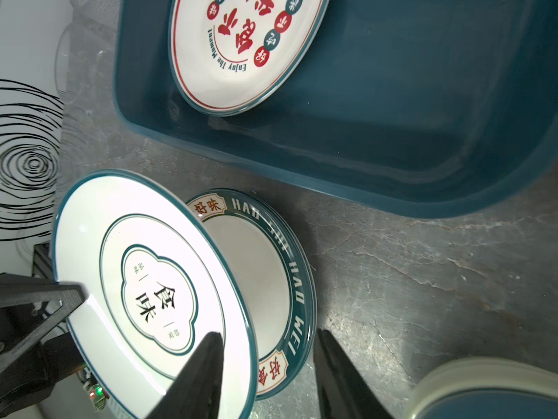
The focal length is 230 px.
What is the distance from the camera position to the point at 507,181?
10.8 centimetres

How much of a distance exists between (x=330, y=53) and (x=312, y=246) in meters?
0.163

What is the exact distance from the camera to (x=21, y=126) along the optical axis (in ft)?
1.503

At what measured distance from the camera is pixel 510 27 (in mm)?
156

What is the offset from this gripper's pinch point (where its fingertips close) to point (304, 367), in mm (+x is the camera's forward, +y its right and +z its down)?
(139, 31, 96)

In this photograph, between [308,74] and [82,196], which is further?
[308,74]

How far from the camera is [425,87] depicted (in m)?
0.178

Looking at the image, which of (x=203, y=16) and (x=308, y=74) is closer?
(x=308, y=74)

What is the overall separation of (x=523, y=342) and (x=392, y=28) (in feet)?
0.740

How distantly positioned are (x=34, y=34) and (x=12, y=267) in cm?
48.2

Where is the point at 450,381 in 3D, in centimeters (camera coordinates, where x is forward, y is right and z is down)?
(13.3, 9.3, 8.7)

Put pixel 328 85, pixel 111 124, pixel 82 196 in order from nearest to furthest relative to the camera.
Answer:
pixel 82 196, pixel 328 85, pixel 111 124

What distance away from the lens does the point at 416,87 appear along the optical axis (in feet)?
0.591

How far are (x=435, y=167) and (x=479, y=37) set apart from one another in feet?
0.273

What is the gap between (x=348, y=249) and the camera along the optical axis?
0.693ft

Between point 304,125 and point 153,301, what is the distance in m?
0.192

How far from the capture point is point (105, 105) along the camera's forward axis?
1.257 ft

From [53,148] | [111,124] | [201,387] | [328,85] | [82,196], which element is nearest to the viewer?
[201,387]

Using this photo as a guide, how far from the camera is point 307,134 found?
0.218 metres

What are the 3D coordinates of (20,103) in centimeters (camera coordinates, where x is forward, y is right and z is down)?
(44.7, -53.2, -20.4)

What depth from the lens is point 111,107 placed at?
375 mm

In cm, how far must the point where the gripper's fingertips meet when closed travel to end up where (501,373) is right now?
12.4

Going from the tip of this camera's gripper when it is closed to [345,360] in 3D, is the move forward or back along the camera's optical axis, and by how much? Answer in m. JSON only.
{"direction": "back", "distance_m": 0.019}

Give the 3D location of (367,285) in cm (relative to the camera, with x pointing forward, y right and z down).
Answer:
(20.5, 7.5, 6.1)

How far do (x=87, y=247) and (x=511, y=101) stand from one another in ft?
1.046

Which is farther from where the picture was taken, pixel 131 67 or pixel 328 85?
pixel 131 67

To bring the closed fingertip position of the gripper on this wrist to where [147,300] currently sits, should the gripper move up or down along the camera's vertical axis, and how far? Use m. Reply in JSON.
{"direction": "down", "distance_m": 0.019}
